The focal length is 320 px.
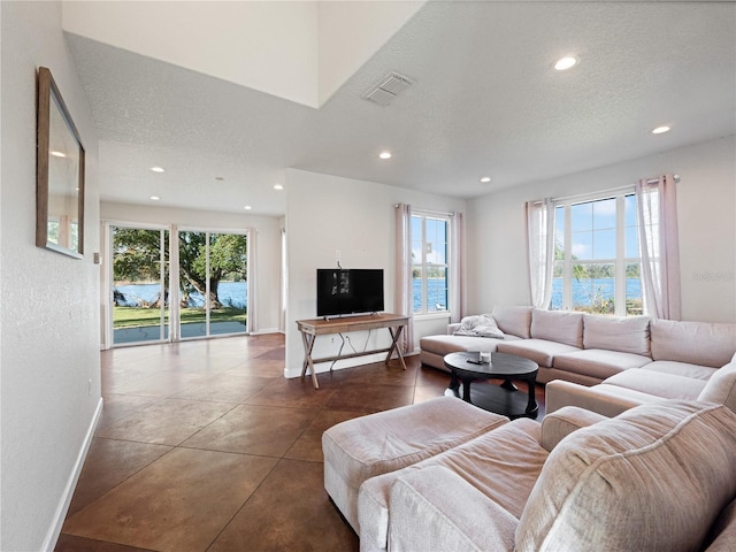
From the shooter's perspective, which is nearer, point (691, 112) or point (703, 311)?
point (691, 112)

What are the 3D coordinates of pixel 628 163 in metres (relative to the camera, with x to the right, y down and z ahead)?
(3.17, -1.36, 3.88)

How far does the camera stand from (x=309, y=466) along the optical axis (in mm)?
2172

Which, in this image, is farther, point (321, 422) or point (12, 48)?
point (321, 422)

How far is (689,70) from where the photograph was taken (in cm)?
215

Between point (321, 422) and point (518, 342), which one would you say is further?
point (518, 342)

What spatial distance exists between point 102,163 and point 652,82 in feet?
18.2

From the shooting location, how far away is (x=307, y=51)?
2.55 meters

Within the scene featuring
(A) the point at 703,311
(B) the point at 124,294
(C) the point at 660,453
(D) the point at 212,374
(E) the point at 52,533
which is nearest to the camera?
(C) the point at 660,453

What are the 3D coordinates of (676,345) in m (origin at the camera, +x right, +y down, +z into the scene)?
(3.03, 0.68, 3.12)

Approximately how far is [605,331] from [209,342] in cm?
635

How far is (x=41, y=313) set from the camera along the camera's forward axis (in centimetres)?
143

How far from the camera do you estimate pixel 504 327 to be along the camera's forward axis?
4.66m

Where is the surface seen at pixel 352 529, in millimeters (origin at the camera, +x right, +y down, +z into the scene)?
(-80, 1304, 1639)

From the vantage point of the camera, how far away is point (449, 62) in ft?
6.73

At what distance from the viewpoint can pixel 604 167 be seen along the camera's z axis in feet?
13.4

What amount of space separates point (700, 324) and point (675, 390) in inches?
51.2

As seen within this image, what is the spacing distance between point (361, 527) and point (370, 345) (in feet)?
11.3

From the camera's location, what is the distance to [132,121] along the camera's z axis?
2.83 m

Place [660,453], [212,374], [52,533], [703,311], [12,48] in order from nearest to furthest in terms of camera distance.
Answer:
[660,453] < [12,48] < [52,533] < [703,311] < [212,374]

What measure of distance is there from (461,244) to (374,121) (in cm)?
328

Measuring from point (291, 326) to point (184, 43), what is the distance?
9.66ft

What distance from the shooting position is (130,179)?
4543 millimetres
